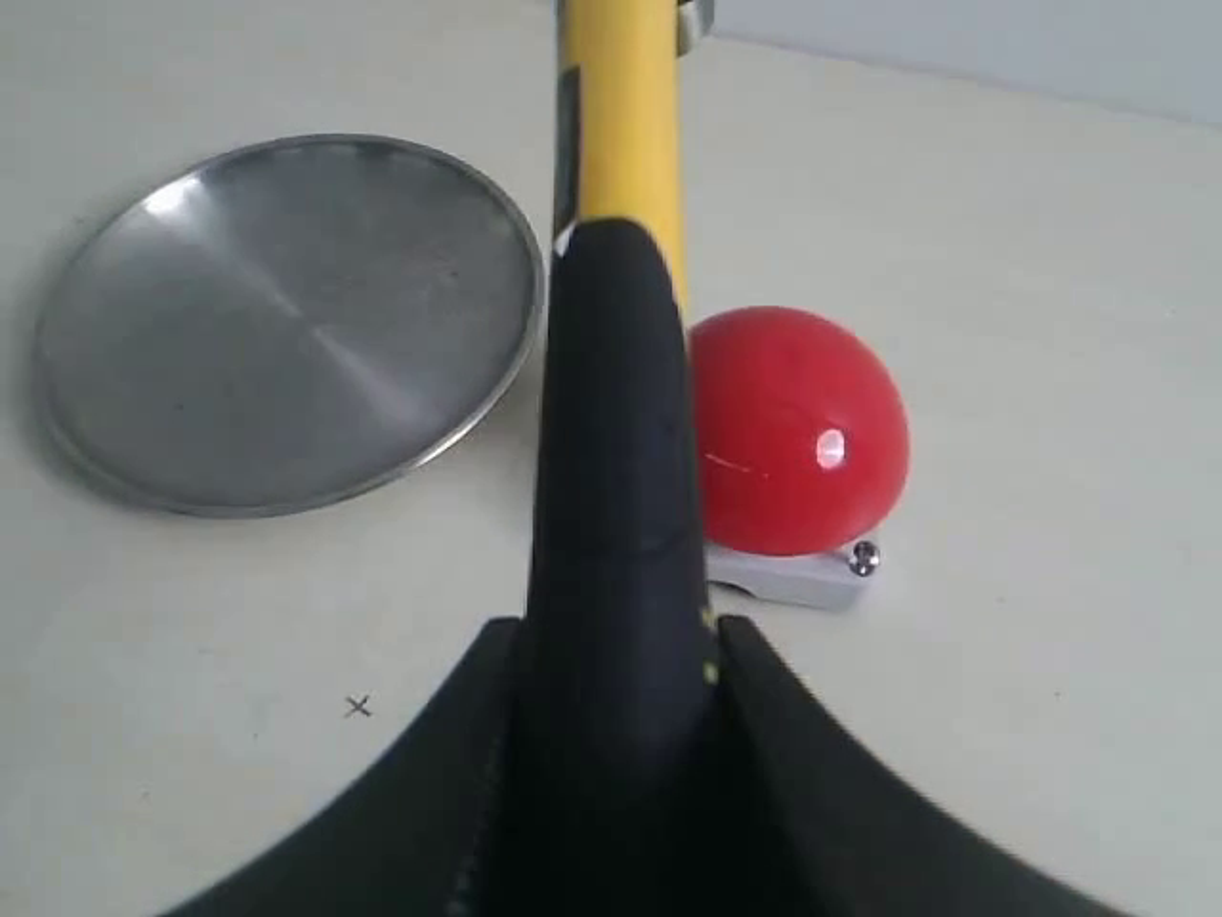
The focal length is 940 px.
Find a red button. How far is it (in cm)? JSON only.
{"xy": [799, 430], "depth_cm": 27.0}
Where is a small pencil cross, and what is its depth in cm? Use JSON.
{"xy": [358, 707], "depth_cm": 29.7}
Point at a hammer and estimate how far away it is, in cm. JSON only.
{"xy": [621, 287], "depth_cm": 10.9}
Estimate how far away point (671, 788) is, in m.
0.083
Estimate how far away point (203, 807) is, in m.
0.282
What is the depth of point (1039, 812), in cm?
27.6
